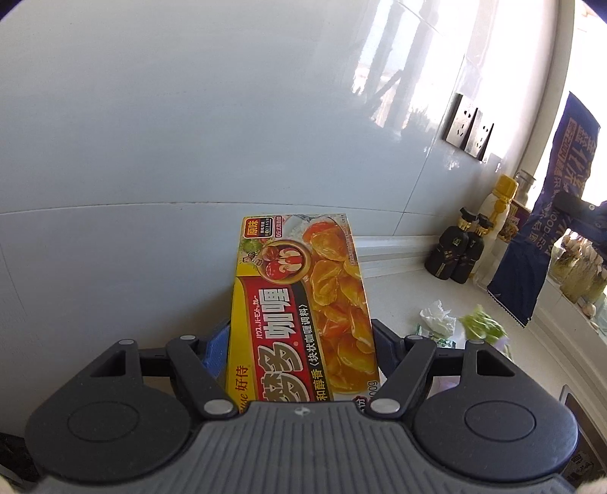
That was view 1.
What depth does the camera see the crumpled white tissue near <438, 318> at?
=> 0.365 m
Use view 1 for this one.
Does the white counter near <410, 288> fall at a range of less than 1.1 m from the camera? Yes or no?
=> Yes
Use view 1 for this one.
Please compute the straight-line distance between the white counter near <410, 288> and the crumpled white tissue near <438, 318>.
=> 0.084 m
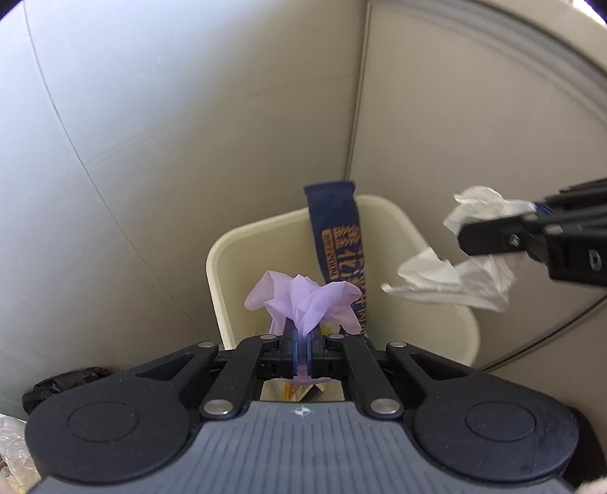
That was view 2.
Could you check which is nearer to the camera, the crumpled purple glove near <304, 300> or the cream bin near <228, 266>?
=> The crumpled purple glove
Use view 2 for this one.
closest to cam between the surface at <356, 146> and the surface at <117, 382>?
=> The surface at <117, 382>
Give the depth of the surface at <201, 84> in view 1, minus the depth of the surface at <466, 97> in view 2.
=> 0.029 m
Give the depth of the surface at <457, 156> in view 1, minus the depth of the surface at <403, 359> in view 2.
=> 0.373 m
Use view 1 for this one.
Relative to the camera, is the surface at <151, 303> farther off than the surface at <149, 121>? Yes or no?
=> Yes
